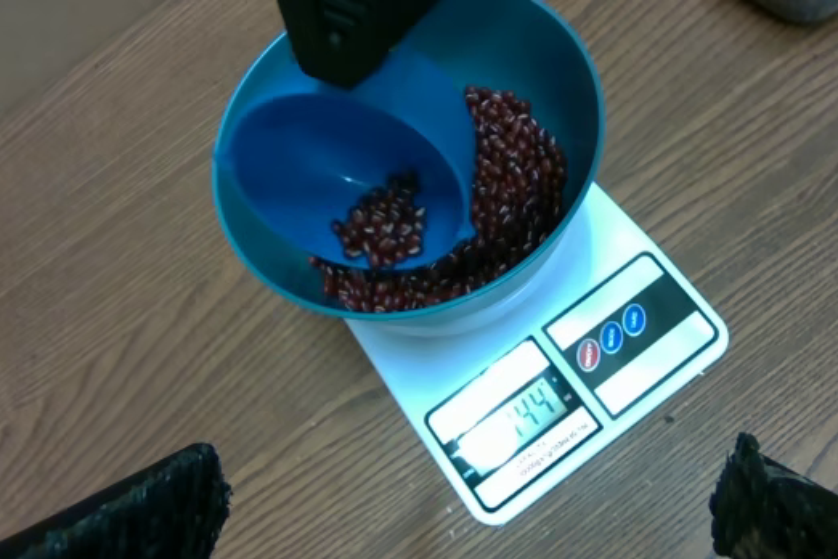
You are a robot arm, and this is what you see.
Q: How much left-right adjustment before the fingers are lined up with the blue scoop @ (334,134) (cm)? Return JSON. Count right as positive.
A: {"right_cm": -5.1}
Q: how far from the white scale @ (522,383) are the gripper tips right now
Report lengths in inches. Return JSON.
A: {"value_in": 6.4}
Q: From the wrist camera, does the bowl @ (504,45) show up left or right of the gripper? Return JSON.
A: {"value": "right"}
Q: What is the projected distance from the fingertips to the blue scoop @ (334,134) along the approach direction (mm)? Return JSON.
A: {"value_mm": 119}
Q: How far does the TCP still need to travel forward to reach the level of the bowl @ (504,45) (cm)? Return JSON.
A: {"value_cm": 21.3}
